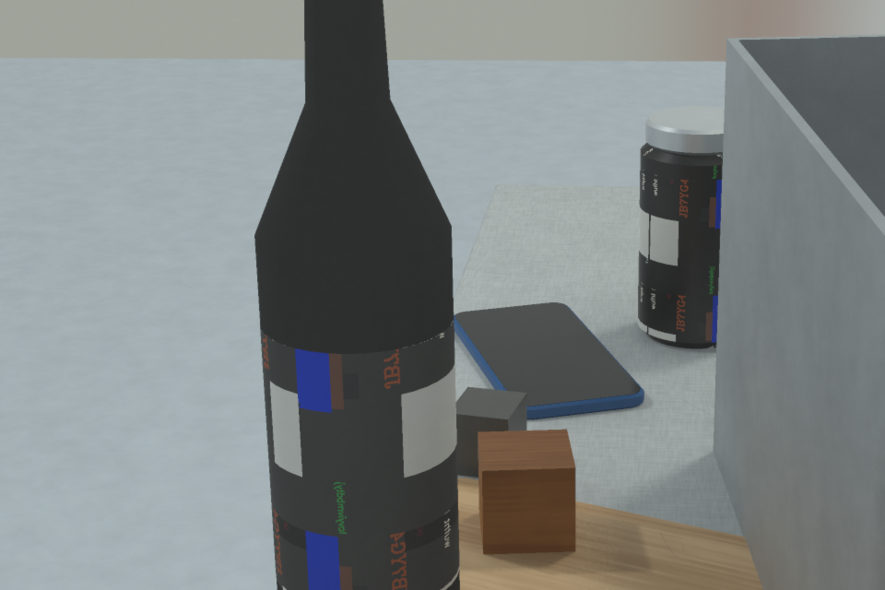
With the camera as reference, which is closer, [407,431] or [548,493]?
[407,431]

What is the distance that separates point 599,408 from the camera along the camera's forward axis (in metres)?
0.951

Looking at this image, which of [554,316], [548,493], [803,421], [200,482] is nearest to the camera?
[803,421]

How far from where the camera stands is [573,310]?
1.108 meters

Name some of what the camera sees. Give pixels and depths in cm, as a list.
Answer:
- block (526, 491): 78.7 cm
- jar (680, 226): 101.0 cm

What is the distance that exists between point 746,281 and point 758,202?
5.0cm

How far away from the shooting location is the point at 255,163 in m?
4.254

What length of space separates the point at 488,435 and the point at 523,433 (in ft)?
0.056

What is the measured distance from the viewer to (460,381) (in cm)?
100.0

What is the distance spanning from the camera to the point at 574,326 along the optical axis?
1056 mm

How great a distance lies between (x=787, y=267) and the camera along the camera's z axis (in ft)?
2.259

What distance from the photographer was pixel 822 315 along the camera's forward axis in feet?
2.050

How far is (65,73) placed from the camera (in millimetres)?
5313

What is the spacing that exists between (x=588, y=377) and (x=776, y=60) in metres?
0.235

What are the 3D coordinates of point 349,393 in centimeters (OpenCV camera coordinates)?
(-3.5, 3.7, 63.9)

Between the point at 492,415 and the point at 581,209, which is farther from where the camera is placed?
the point at 581,209

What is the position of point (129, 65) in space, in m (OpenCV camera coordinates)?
(-0.989, -0.724, 5.394)

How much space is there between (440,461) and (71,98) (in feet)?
14.759
